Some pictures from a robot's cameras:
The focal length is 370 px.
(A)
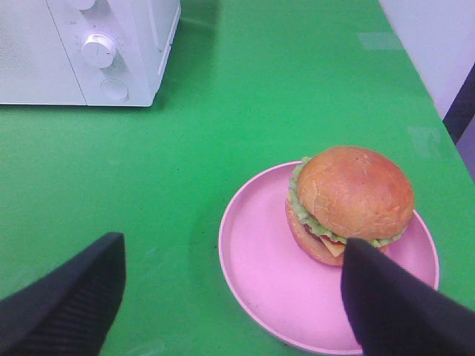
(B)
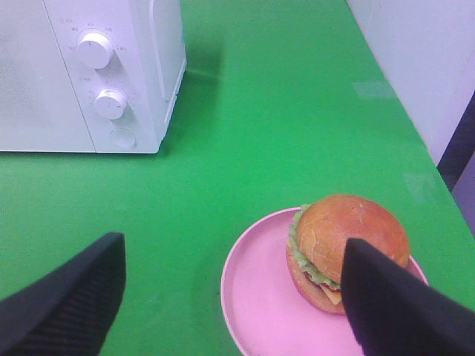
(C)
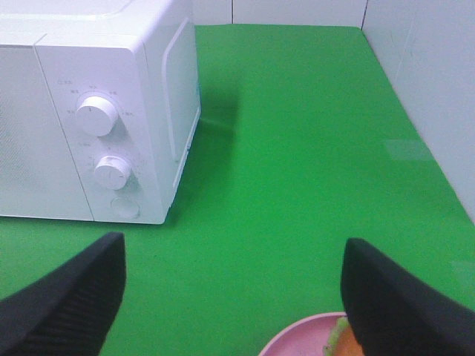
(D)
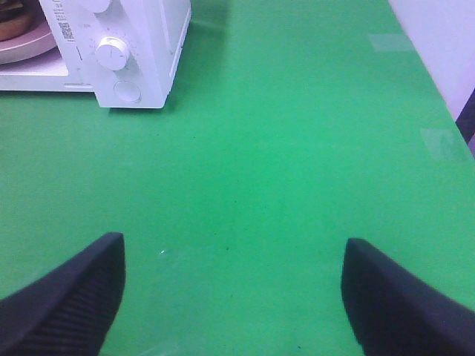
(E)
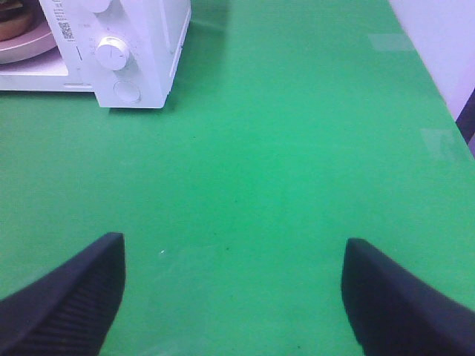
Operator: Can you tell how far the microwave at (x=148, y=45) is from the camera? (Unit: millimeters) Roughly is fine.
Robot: 447 millimeters
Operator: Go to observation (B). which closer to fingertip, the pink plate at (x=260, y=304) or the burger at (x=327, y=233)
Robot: the burger
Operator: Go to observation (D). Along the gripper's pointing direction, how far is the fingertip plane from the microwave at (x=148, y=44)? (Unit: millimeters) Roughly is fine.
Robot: 369 millimeters
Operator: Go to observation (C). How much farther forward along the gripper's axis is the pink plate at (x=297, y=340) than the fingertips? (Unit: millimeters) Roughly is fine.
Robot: 172 millimeters
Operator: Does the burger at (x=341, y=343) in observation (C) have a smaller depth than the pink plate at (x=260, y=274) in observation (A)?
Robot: yes
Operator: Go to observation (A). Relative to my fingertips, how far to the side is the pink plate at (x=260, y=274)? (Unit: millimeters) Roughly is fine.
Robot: right: 26 millimeters
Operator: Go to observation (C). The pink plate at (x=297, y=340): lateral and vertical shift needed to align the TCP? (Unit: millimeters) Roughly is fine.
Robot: right: 60 millimeters and down: 213 millimeters
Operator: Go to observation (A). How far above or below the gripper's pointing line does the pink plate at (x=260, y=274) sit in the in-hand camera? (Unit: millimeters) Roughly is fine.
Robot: down: 161 millimeters
